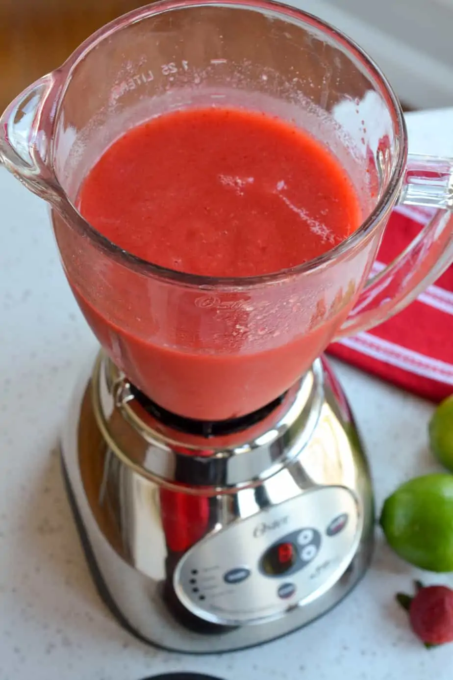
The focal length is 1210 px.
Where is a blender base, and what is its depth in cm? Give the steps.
Position in the image: (159, 568)
Edges: (80, 530), (371, 519)
Apparent span = √((371 - 80)² + (530 - 519)²) = 291 px
Real span ≈ 17.8 cm
Distance from the camera = focal length · real span / apparent span = 1210 · 17.8 / 291 = 74.0 cm
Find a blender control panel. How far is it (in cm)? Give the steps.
Position in the image: (270, 558)
Edges: (182, 602), (360, 513)
Apparent span = √((360 - 182)² + (602 - 513)²) = 199 px
Real span ≈ 11.9 cm
Distance from the camera = focal length · real span / apparent span = 1210 · 11.9 / 199 = 72.4 cm
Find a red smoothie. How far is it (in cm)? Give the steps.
Position in the image: (214, 232)
Edges: (192, 415), (233, 110)
Apparent span = √((233 - 192)² + (415 - 110)²) = 308 px
Real span ≈ 16.4 cm
Distance from the camera = focal length · real span / apparent span = 1210 · 16.4 / 308 = 64.4 cm
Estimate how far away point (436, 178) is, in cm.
61.9
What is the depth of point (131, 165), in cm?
67.0
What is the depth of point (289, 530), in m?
0.714
